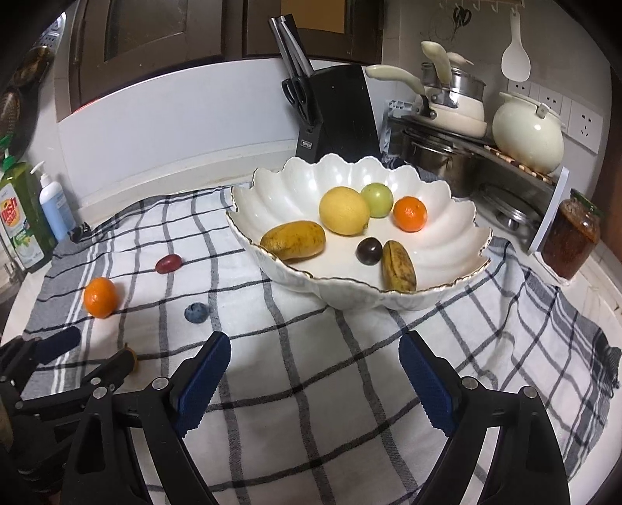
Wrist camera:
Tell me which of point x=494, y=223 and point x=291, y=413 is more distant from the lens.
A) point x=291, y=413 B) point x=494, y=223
B
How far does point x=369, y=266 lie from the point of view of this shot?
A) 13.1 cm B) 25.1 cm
B
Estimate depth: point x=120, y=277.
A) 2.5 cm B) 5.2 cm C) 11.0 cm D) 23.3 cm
D
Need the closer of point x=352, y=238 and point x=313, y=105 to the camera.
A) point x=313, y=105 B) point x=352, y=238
B
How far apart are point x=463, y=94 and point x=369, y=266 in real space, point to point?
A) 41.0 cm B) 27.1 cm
A
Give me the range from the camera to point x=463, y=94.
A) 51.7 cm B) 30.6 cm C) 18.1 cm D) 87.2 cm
B
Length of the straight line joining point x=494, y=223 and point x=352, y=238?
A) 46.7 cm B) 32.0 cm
B
